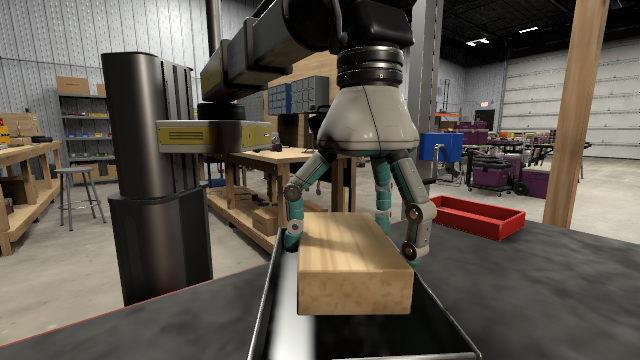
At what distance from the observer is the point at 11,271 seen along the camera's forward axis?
84.59 inches

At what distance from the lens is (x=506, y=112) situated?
1274.8cm

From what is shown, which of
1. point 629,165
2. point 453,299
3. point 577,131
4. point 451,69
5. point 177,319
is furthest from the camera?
point 451,69

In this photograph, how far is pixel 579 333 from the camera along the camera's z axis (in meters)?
0.237

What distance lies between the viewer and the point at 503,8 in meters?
9.687

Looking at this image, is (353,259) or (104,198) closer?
(353,259)

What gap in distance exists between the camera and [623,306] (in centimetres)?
27.3

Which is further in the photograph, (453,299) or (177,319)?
(453,299)

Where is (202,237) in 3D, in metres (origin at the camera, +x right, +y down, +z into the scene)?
(-0.432, 0.212, 1.003)

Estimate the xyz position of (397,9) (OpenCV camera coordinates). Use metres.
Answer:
(0.067, -0.147, 0.234)

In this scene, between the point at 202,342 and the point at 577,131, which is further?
the point at 577,131

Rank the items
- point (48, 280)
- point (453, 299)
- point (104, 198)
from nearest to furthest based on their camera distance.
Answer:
point (453, 299) < point (48, 280) < point (104, 198)

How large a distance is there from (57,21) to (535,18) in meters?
14.772

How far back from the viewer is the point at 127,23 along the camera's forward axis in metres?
5.749

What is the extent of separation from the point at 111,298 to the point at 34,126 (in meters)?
4.484

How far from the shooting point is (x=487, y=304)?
0.908 feet

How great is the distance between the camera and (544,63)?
37.568 feet

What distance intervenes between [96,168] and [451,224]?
6.834 meters

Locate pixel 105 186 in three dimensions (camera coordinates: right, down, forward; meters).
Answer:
(-4.204, 0.127, 5.346)

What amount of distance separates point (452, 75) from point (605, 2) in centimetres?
1389.3

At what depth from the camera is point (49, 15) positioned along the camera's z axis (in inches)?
199.40

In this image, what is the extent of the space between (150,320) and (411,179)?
268 millimetres

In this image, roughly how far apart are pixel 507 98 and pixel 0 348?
1581.7cm
